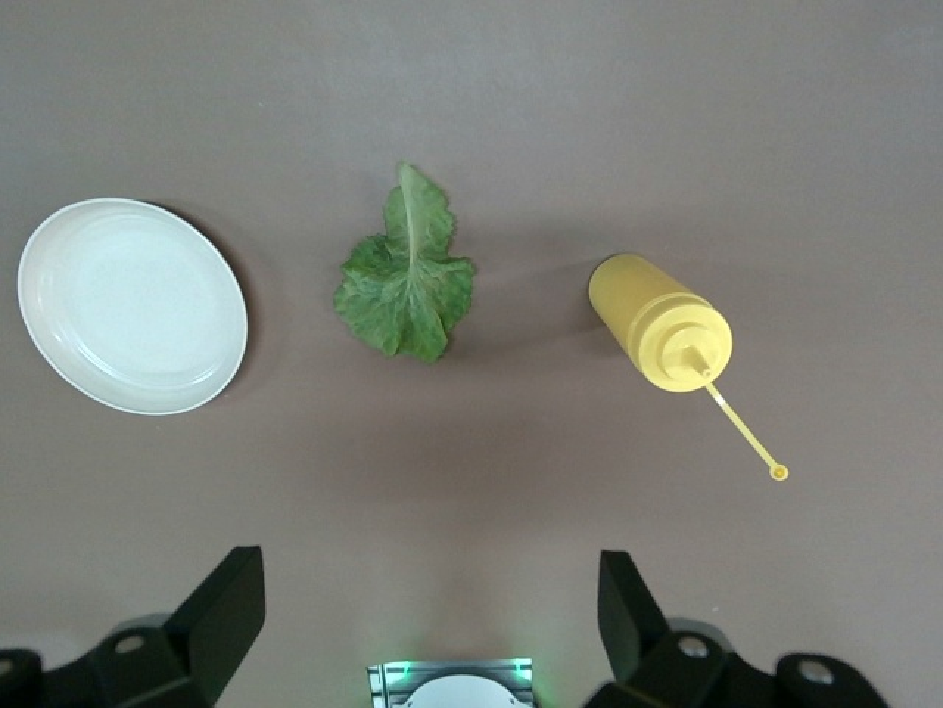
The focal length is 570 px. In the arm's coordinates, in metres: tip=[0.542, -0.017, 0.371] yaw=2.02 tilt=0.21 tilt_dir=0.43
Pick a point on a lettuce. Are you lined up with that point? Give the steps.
Lettuce: at (410, 285)
Going straight down, the gripper lands at: (459, 290)
Offset right in the image ≈ -0.043 m
Offset up in the image ≈ 0.007 m
Image right, in the arm's axes = (cos(yaw), sin(yaw)) = (cos(2.02), sin(2.02)) = (-0.434, 0.901)
Image up, in the arm's axes = (-sin(yaw), cos(yaw)) = (-0.901, -0.434)
Move = offset right × image right + offset up × image up = -0.043 × (-0.434, 0.901) + 0.007 × (-0.901, -0.434) = (0.012, -0.042) m
New position = tip + move = (0.542, -0.017) + (0.012, -0.042) = (0.554, -0.059) m
Length of the move = √(0.012² + (-0.042)²) = 0.044 m
Lined up (within 0.02 m)? 0.044 ≥ 0.02, so no
